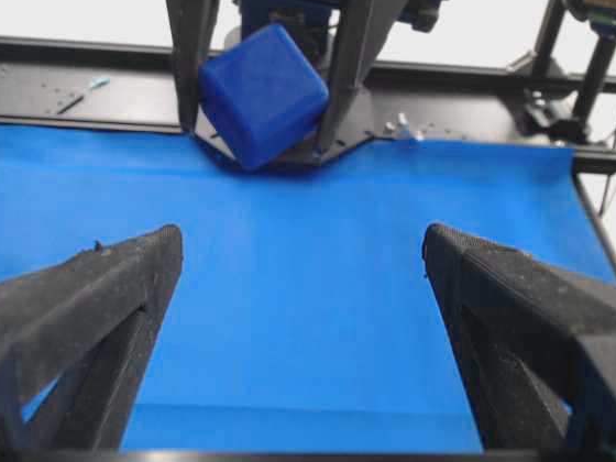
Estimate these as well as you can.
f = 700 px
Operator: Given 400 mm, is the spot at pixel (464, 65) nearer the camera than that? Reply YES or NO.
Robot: NO
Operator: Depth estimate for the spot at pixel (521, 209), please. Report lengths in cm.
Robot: 68 cm
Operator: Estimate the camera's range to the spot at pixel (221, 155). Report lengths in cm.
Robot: 68 cm
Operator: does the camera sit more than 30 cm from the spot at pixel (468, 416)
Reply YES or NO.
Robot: YES
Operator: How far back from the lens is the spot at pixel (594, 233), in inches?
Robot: 26 in
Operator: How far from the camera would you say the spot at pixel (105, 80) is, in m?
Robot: 0.80 m
